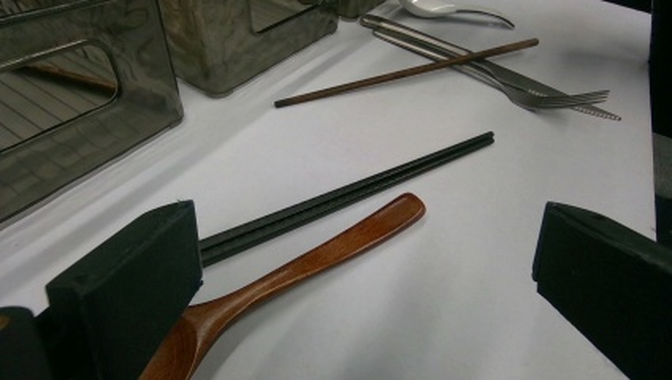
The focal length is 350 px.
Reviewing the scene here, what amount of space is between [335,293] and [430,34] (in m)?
0.280

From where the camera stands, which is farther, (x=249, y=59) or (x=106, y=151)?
(x=249, y=59)

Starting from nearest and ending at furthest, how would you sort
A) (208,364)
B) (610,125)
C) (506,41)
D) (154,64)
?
(208,364) < (154,64) < (610,125) < (506,41)

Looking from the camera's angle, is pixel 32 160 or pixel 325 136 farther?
pixel 325 136

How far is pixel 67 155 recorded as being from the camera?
15.9 cm

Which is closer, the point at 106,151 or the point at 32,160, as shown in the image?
the point at 32,160

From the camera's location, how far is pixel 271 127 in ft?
0.710

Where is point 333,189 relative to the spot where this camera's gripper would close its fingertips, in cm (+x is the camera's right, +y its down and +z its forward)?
(-1.1, -0.8, 7.5)

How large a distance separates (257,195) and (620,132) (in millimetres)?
271

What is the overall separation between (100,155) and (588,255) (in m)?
0.203

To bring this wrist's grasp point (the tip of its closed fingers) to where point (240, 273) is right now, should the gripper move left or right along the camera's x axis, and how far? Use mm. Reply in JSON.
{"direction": "left", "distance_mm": 52}

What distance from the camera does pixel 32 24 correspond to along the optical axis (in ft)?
0.408

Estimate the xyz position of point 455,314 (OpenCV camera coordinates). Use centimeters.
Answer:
(5.2, 5.4, 15.0)

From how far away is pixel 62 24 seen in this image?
13.2 cm

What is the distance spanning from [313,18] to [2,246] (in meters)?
0.236

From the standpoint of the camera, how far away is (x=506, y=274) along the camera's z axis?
6.55 inches

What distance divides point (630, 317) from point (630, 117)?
11.34 inches

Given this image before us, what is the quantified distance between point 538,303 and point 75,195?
22.7 cm

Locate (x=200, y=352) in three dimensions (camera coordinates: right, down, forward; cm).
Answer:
(-4.8, 5.8, 12.2)

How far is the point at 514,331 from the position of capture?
0.487ft

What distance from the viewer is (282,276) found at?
14.6cm

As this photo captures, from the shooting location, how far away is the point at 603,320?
0.067 m

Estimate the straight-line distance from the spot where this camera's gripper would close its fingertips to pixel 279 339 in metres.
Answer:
0.064

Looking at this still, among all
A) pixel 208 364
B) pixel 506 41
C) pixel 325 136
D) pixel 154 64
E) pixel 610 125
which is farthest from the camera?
pixel 506 41

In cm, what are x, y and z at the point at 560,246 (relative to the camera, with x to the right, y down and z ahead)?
(4.9, 1.2, 7.5)

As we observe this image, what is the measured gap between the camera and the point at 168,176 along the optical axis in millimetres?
182

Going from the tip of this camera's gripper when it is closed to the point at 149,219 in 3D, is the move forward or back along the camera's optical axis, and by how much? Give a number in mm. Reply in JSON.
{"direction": "back", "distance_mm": 42}
